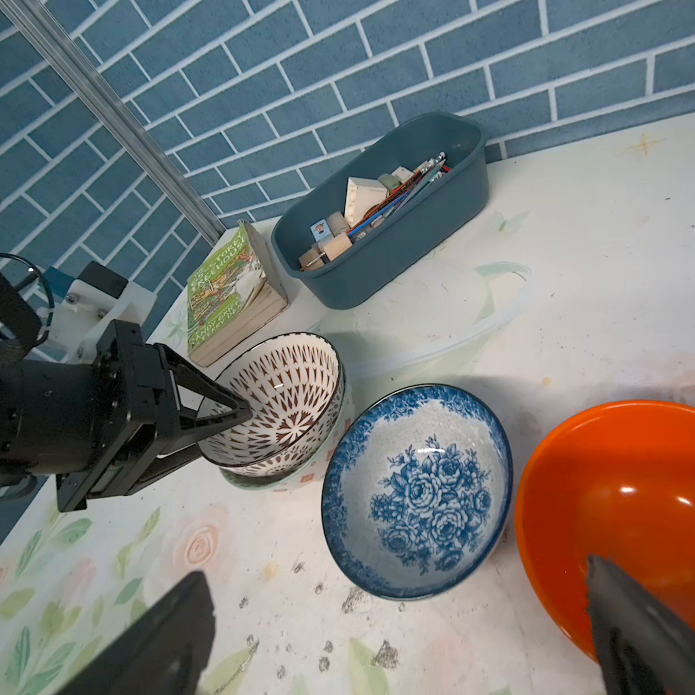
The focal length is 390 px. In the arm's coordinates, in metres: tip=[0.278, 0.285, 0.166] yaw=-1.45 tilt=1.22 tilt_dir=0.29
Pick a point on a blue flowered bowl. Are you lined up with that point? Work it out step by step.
Blue flowered bowl: pixel (416, 493)
Spot straight below the gripper: (520, 660)
Offset right in the image ≈ -0.050 m
Offset up in the image ≈ 0.088 m
Image right, in the arm's axes = (cos(yaw), sin(yaw)) = (cos(-1.45), sin(-1.45)) = (0.121, -0.993)
Image up, in the arm's axes = (-sin(yaw), cos(yaw)) = (0.993, 0.121)
Move = offset right * image right + offset up * image up = -0.050 * (0.121, -0.993) + 0.088 * (0.993, 0.121) = (0.081, 0.060) m
Target = tip + move = (0.278, 0.285) + (0.081, 0.060) = (0.359, 0.345) m
Length of the move = sqrt(0.081^2 + 0.060^2) = 0.101 m
Lined up (within 0.02 m)? 0.101 >= 0.02, so no
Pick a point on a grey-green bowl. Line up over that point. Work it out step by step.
Grey-green bowl: pixel (264, 480)
Spot straight below the gripper: (520, 660)
Offset right in the image ≈ -0.146 m
Offset up in the image ≈ 0.094 m
Image right, in the arm's axes = (cos(yaw), sin(yaw)) = (cos(-1.45), sin(-1.45)) = (0.121, -0.993)
Image up, in the arm's axes = (-sin(yaw), cos(yaw)) = (0.993, 0.121)
Move = offset right * image right + offset up * image up = -0.146 * (0.121, -0.993) + 0.094 * (0.993, 0.121) = (0.076, 0.156) m
Target = tip + move = (0.278, 0.285) + (0.076, 0.156) = (0.354, 0.441) m
Length of the move = sqrt(0.076^2 + 0.156^2) = 0.174 m
Lined up before moving (within 0.02 m)? 0.174 >= 0.02, so no
